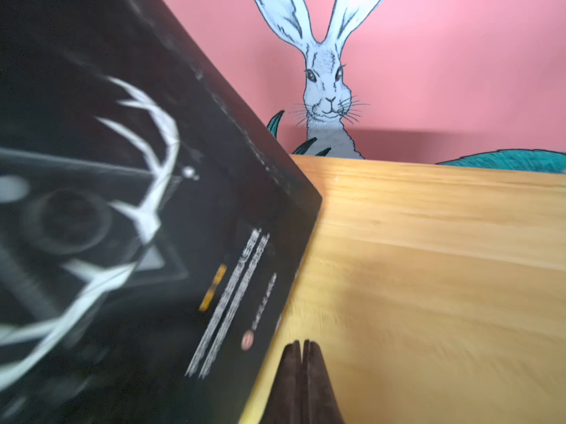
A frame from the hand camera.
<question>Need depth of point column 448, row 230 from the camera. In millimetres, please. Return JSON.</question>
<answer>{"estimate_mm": 129}</answer>
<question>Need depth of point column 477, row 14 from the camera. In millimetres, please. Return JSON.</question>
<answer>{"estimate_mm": 208}</answer>
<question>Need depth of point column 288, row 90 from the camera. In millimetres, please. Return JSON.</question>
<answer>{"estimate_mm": 329}</answer>
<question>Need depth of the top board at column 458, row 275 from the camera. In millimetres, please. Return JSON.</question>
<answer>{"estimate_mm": 118}</answer>
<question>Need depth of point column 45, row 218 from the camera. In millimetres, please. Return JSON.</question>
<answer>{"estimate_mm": 66}</answer>
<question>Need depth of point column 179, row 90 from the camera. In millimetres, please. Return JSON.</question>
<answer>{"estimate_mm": 89}</answer>
